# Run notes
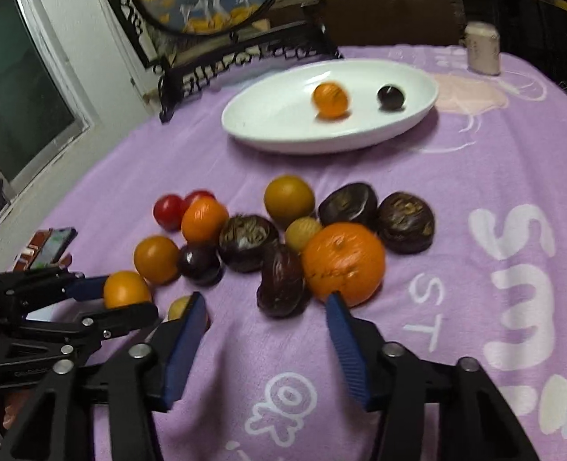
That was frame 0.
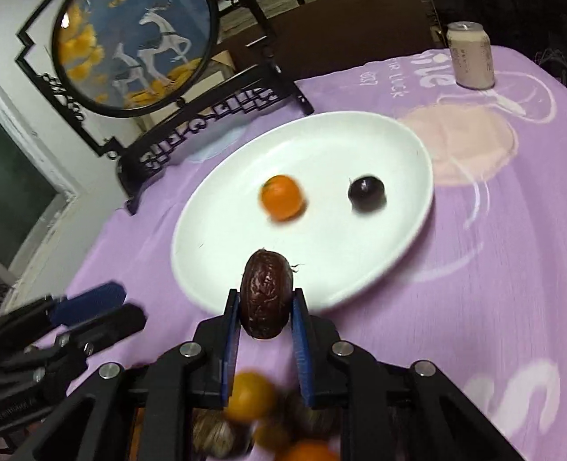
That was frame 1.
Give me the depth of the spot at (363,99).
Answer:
14.4 inches
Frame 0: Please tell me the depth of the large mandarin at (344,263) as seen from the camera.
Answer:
5.0 inches
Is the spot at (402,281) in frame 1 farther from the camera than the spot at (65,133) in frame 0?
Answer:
no
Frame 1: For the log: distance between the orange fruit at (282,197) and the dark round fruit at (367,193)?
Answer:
2.9 inches
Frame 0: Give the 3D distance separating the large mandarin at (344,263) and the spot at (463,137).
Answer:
7.9 inches
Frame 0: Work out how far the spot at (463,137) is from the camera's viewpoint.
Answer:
8.4 inches
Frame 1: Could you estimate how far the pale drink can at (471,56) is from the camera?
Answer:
9.3 inches
